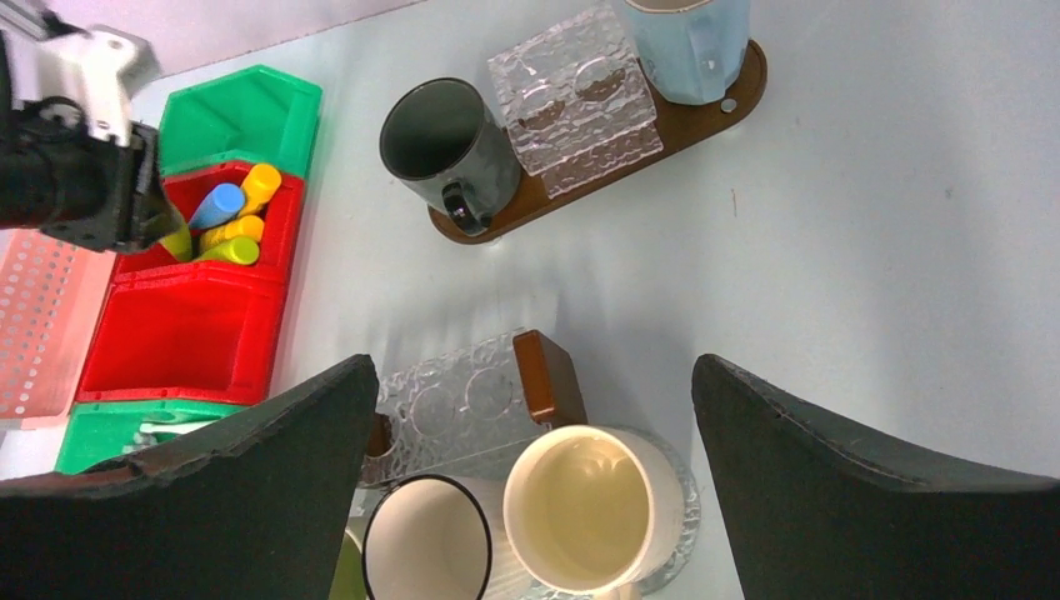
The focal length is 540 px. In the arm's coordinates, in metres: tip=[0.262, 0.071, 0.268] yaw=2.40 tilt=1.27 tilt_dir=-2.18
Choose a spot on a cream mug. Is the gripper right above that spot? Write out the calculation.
Cream mug: at (594, 496)
Spot straight below the gripper: (681, 448)
Gap right in the picture ~ -0.061 m
Gap up in the picture ~ -0.031 m
Picture right, in the arm's axes = (cos(yaw), sin(yaw)) = (cos(2.40), sin(2.40)) = (-0.737, 0.675)
Picture up, in the arm's axes = (-sin(yaw), cos(yaw)) = (-0.675, -0.737)
Move = gap right * picture right + gap up * picture up = -0.061 * (-0.737, 0.675) + (-0.031) * (-0.675, -0.737) = (0.066, -0.018) m
Target = tip + move = (0.262, 0.071) + (0.066, -0.018) = (0.328, 0.053) m
Distance to move = sqrt(0.066**2 + (-0.018)**2) = 0.068 m
Lined up (within 0.02 m)? 0.068 >= 0.02, so no
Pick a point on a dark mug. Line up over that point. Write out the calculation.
Dark mug: at (439, 146)
Spot straight below the gripper: (681, 448)
Gap right in the picture ~ -0.169 m
Gap up in the picture ~ 0.251 m
Picture right, in the arm's axes = (cos(yaw), sin(yaw)) = (cos(2.40), sin(2.40)) = (-0.737, 0.675)
Picture up, in the arm's axes = (-sin(yaw), cos(yaw)) = (-0.675, -0.737)
Move = gap right * picture right + gap up * picture up = -0.169 * (-0.737, 0.675) + 0.251 * (-0.675, -0.737) = (-0.045, -0.299) m
Target = tip + move = (0.262, 0.071) + (-0.045, -0.299) = (0.217, -0.228) m
Distance to move = sqrt((-0.045)**2 + (-0.299)**2) = 0.302 m
Lined up already (within 0.02 m)? 0.302 >= 0.02, so no
